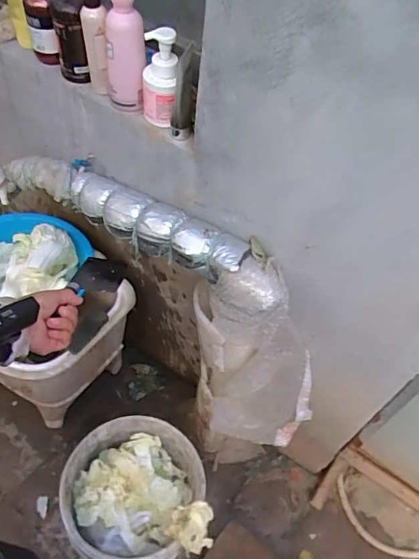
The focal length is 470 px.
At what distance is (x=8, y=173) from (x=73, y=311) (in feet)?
1.721

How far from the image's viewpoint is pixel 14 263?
1095 millimetres

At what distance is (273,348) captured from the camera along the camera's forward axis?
917 millimetres

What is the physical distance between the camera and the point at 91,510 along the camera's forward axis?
3.338 feet

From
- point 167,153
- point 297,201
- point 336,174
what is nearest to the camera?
point 336,174

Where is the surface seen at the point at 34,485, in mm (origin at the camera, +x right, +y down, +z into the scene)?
(-488, 576, 1302)

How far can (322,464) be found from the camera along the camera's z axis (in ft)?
4.276

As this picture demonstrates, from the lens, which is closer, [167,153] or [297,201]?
[297,201]

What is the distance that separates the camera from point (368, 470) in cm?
135.0

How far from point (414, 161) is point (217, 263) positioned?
1.193 ft

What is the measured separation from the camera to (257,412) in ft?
3.630

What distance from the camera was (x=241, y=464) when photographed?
138.4 cm

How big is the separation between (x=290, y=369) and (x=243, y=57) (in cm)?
60.0

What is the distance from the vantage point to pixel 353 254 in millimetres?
752

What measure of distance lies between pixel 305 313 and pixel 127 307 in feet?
1.641

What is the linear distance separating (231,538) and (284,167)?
1038mm

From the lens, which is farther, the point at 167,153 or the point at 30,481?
the point at 30,481

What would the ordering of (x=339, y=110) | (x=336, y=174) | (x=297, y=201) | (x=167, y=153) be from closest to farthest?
(x=339, y=110)
(x=336, y=174)
(x=297, y=201)
(x=167, y=153)

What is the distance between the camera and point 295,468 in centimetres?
137.8

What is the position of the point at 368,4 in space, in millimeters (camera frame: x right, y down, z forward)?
(169, -292, 511)

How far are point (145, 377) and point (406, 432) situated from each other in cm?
77.0

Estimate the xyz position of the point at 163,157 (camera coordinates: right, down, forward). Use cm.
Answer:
(-8.6, -23.1, 89.9)

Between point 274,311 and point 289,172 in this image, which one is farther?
point 274,311
